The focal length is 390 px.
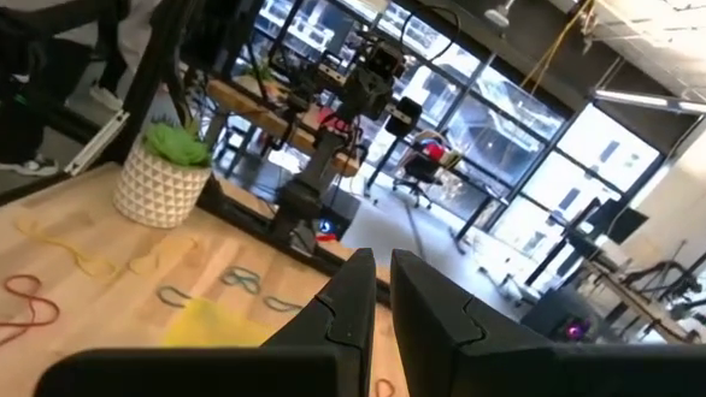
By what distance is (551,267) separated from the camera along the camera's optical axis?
4.730 meters

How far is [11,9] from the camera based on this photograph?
70.2cm

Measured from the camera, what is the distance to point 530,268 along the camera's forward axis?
4921 mm

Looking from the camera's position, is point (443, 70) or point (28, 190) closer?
point (28, 190)

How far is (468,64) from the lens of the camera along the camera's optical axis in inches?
176.17

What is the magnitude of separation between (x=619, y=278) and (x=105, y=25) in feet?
13.914

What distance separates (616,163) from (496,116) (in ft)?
5.106

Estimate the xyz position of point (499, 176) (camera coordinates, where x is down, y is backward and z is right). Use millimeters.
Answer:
(-276, -4871, 1816)

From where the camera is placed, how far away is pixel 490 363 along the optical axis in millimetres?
53

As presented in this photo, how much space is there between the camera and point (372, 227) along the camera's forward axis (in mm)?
3820

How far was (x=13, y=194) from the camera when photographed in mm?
554

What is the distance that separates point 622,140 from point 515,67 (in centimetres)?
155.8

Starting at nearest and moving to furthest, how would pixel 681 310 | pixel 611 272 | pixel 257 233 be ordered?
pixel 257 233 → pixel 681 310 → pixel 611 272

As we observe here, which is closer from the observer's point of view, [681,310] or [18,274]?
[18,274]

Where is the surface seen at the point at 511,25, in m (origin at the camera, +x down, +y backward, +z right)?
(-1.895, -4.304, 1.737)

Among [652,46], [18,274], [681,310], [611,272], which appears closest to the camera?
[18,274]

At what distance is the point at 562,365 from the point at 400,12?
15.677ft

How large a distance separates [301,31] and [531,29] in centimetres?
251.2

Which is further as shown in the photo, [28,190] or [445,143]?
[445,143]

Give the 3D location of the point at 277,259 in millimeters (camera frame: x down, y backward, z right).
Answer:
(124, -799, -153)

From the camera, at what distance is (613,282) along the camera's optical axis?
11.176 feet

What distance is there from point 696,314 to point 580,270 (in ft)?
3.133

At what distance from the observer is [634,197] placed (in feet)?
14.591
